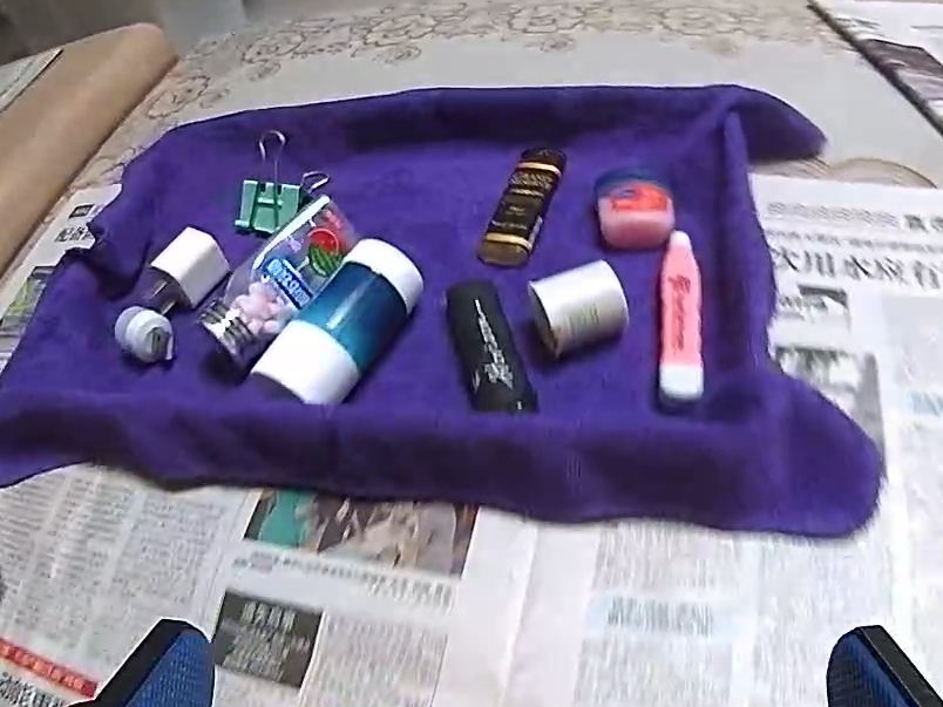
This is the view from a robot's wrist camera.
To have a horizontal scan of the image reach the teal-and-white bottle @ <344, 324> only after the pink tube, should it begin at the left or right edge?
Right
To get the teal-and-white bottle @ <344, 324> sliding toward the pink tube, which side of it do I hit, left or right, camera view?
Left
